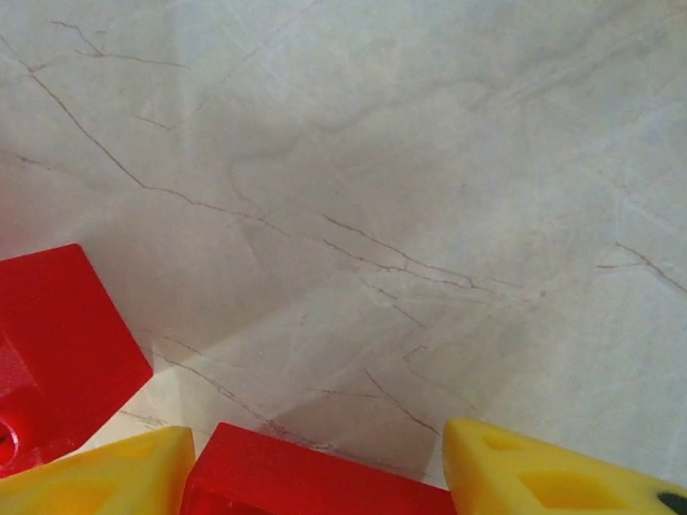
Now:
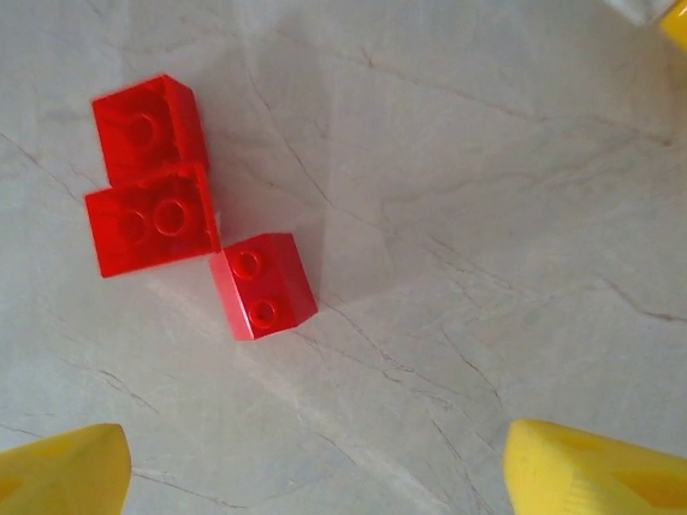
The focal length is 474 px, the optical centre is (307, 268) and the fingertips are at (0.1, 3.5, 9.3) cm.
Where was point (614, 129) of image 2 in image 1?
out of view
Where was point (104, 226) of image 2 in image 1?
out of view
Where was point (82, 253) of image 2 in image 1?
out of view
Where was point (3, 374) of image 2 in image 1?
out of view
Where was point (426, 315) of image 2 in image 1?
[337, 353]
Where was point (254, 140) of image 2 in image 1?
out of view
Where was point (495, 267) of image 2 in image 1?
[442, 256]
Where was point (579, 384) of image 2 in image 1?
[601, 429]
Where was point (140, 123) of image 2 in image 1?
out of view
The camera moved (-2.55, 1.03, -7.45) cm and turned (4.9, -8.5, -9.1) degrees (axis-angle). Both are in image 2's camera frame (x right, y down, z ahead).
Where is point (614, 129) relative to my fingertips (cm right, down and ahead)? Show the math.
Same point in image 1: out of view, so can't triangulate
Estimated depth ≈ 14.6 cm
Right of the camera = (x - centre x) × depth / focal length = (614 - 307) × 14.6 / 474 = 9.5 cm
Down from the camera = (y - centre y) × depth / focal length = (129 - 268) × 14.6 / 474 = -4.3 cm
Offset = (right, down, depth) - fingertips = (9.5, -4.3, 14.6) - (0.1, 3.5, 9.3) = (9.4, -7.8, 5.3) cm
Between the fingers? no
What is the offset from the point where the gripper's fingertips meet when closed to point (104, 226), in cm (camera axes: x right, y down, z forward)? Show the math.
Same point in image 1: out of view, so can't triangulate
Estimated depth ≈ 17.1 cm
Right of the camera = (x - centre x) × depth / focal length = (104 - 307) × 17.1 / 474 = -7.3 cm
Down from the camera = (y - centre y) × depth / focal length = (226 - 268) × 17.1 / 474 = -1.5 cm
Offset = (right, down, depth) - fingertips = (-7.3, -1.5, 17.1) - (0.1, 3.5, 9.3) = (-7.4, -5.0, 7.8) cm
Between the fingers? no
